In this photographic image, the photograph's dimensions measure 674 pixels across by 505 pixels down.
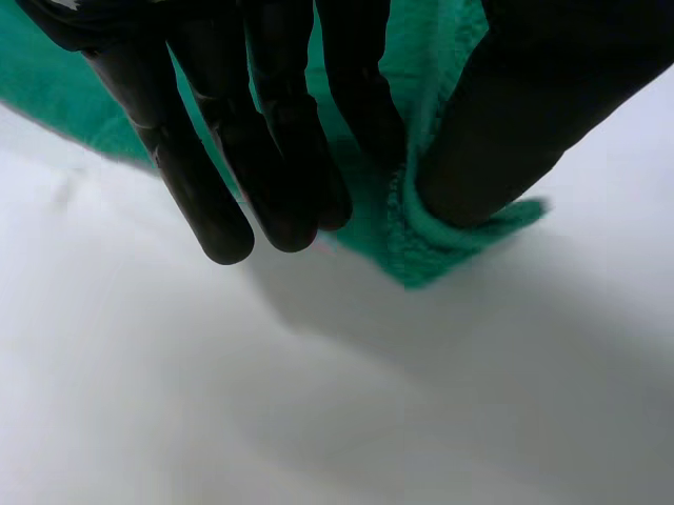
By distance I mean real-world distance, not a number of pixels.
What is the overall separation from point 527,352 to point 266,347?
0.393 ft

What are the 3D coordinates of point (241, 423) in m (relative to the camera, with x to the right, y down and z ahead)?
(-0.045, 0.078, 0.191)

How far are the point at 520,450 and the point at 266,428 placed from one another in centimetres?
11.1

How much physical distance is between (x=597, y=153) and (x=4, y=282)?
32.1 centimetres

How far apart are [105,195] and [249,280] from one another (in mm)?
102

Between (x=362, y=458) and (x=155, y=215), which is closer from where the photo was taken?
(x=362, y=458)

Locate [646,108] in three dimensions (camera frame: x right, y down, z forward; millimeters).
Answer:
(157, -75, 208)

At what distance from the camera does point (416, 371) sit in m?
0.188

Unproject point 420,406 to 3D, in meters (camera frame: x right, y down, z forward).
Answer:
(0.037, 0.067, 0.184)

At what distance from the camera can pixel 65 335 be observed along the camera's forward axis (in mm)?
213

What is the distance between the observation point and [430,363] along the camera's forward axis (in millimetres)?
188

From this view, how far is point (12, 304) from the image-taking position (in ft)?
0.727

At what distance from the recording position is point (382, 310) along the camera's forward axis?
0.197 metres

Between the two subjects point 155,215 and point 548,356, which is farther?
point 155,215

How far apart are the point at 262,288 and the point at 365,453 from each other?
90 millimetres

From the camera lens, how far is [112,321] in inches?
8.35

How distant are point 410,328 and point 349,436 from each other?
0.055 meters

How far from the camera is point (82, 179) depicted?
0.238 m

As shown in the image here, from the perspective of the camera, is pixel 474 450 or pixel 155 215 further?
pixel 155 215

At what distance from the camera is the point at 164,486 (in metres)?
0.188

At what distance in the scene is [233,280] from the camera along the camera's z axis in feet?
0.688
